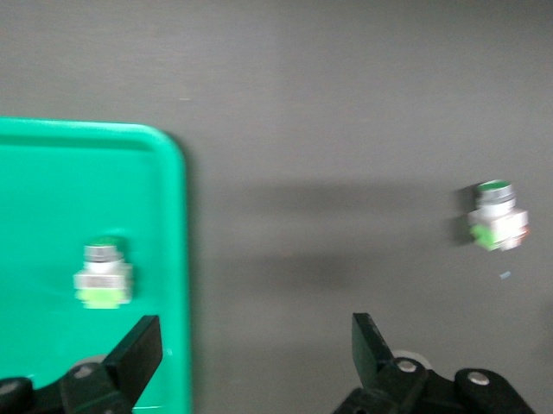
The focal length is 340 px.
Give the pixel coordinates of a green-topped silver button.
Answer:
[103,274]

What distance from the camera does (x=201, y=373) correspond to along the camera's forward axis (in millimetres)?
368

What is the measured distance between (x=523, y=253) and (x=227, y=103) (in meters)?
0.356

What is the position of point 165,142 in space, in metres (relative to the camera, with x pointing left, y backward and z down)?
(0.094, -0.278, -0.057)

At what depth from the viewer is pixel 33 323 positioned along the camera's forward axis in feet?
1.098

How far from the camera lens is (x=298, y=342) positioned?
0.370m

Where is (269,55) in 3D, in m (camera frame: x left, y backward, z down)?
(0.009, -0.296, -0.138)

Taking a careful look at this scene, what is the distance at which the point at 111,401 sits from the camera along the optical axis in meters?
0.085

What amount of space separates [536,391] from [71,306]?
1.814 feet

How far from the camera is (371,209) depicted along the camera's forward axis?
34.0 cm

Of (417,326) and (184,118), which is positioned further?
(417,326)

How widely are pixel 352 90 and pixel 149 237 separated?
0.780ft

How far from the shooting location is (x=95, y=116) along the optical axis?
11.60 inches

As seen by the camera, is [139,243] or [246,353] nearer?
[139,243]

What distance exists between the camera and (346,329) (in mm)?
371

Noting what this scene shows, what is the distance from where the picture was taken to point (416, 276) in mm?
364

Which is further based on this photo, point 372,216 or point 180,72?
point 372,216

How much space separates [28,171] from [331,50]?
11.59 inches
